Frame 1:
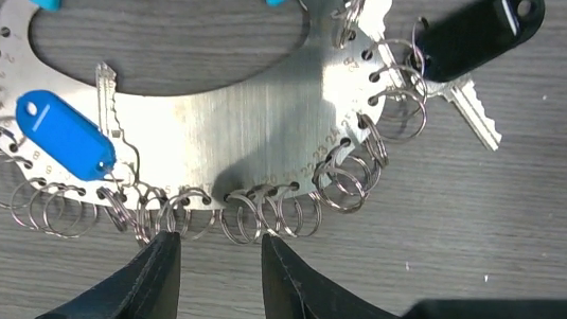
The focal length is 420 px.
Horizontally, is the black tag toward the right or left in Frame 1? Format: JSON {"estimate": "right"}
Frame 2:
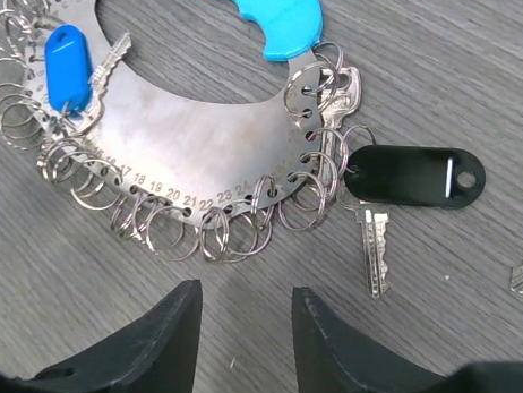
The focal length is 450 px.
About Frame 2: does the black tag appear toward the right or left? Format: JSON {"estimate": "right"}
